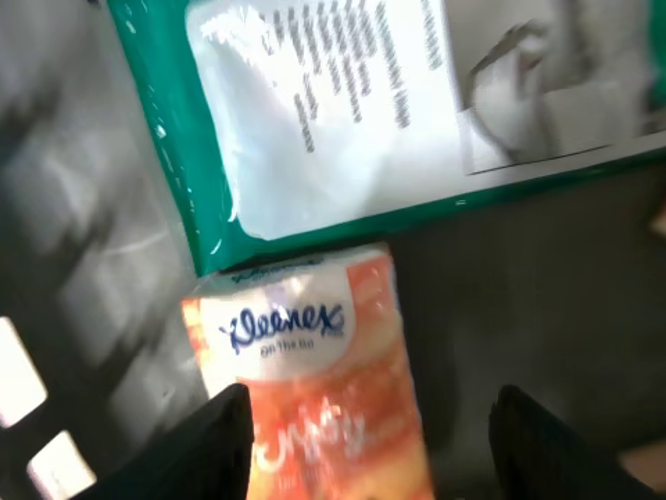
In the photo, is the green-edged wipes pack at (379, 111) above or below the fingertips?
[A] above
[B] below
A
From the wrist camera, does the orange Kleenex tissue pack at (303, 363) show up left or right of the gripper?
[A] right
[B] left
B
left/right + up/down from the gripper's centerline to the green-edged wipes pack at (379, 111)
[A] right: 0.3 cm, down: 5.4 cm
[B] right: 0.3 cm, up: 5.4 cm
B
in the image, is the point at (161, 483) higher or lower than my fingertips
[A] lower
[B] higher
A
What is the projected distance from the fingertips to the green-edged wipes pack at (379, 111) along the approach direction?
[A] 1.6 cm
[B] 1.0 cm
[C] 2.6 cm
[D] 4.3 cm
D
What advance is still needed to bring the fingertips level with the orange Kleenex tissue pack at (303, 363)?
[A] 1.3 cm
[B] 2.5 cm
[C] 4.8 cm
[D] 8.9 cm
A
